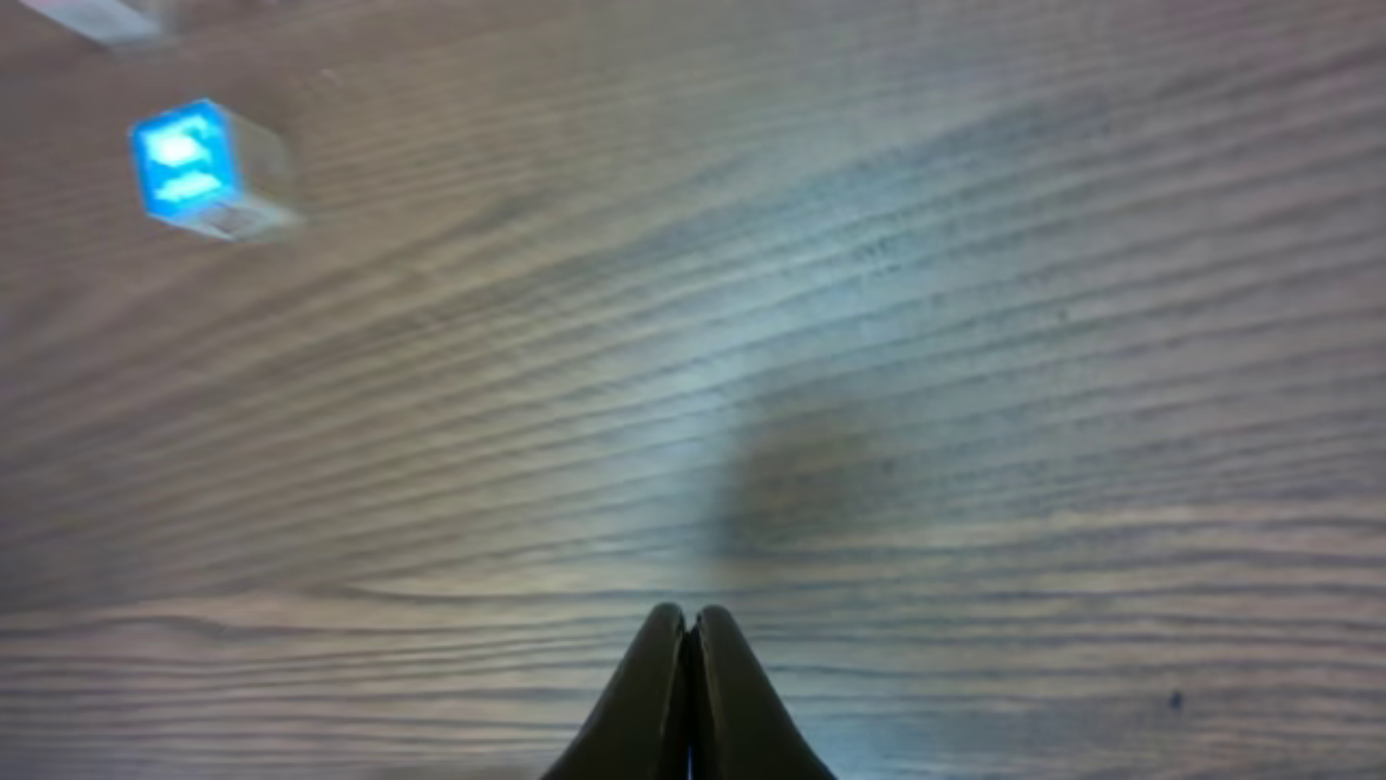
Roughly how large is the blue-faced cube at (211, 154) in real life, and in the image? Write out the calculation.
Actual size ≈ 4.3 cm
Opposite edges: (200, 100), (228, 238)
Size in pixels = √((228 − 200)² + (238 − 100)²) = 141 px
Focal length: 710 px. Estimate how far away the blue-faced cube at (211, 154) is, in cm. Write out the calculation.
Depth = focal length × actual size / size in pixels = 710 × 4.3 / 141 = 21.7 cm
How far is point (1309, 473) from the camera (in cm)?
18.8
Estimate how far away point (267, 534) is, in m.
0.240
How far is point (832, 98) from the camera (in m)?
0.211
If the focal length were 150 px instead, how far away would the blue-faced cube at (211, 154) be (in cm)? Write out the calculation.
Depth = focal length × actual size / size in pixels = 150 × 4.3 / 141 = 4.6 cm
